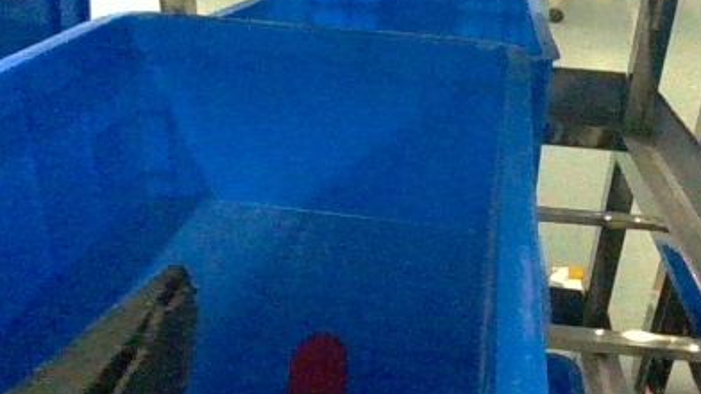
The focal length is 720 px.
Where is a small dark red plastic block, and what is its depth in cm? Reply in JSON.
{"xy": [319, 376], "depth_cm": 37.7}
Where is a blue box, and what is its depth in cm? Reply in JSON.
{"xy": [104, 124], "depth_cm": 54.1}
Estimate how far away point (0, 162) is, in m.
0.427
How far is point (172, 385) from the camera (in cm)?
9.1
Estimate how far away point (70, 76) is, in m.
0.490
